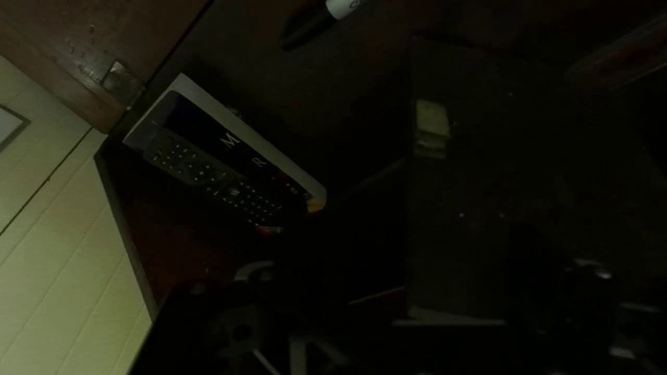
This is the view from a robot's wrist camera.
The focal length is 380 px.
**Report the depth value at the thick black book @ <208, 117>. [mm] Digits only.**
351

**How much deeper does the remote control @ <219, 179> sit in the image than the pale latch @ <432, 122>? [mm] Digits only.**
145

**how far away is the panel @ <458, 193> from the camera in this shot
[mm] Digits only.**
199

**Given the spot at pixel <591, 171> and the spot at pixel <119, 61>, return the one closer to the camera.**
spot at pixel <591, 171>

**Relative to the camera, is the spot at pixel <452, 117> farther off than the spot at pixel <33, 40>?**
no

**How far is the panel @ <458, 193> from the pale latch @ <432, 122>? [mm] Digits only.**
54

**What's farther from the viewpoint: the spot at pixel <88, 70> or the spot at pixel <440, 221>?**
spot at pixel <88, 70>

